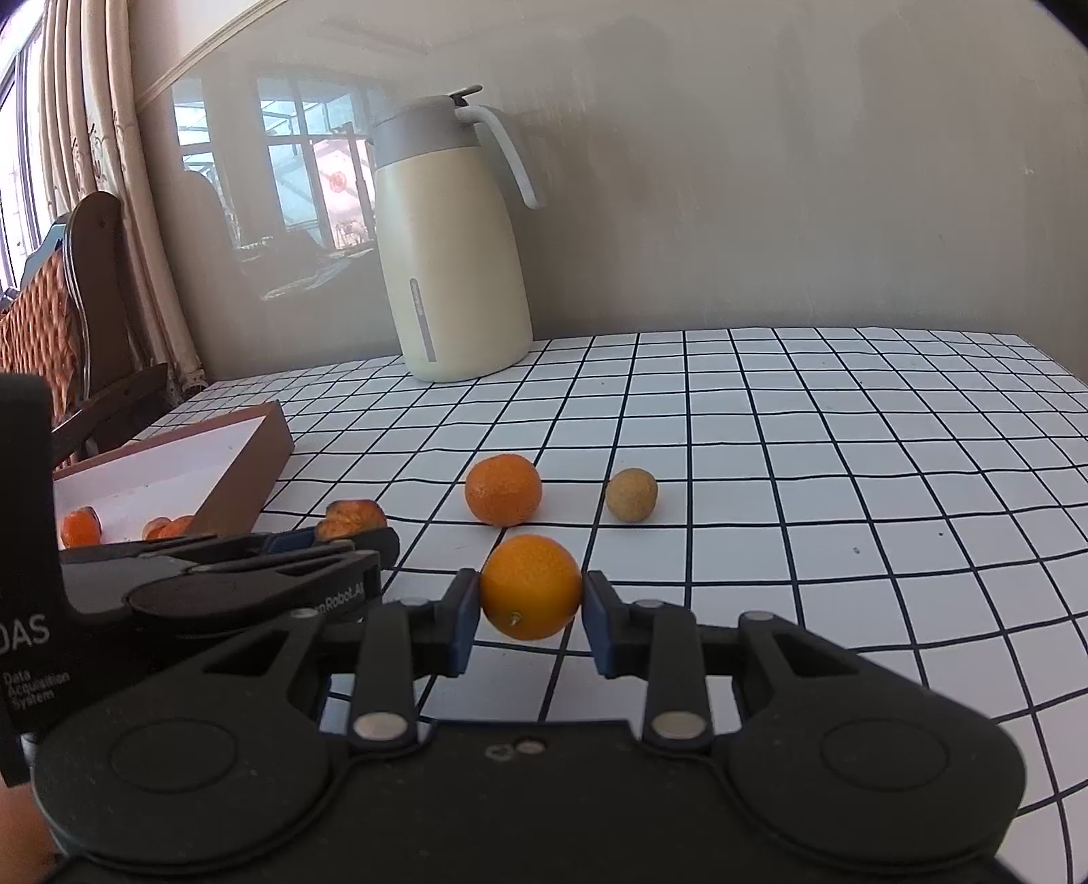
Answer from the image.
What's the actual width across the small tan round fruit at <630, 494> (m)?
about 0.026 m
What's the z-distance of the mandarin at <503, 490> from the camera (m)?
about 0.249 m
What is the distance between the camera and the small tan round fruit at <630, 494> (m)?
about 0.235 m
